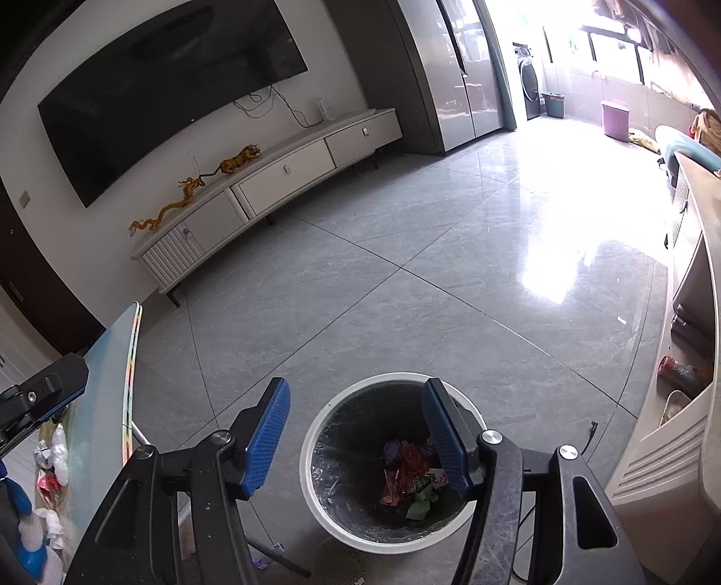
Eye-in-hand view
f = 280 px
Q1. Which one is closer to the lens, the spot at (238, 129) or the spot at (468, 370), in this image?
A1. Pretty sure it's the spot at (468, 370).

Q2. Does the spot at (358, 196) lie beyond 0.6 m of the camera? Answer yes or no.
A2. Yes.

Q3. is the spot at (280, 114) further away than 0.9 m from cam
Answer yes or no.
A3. Yes.

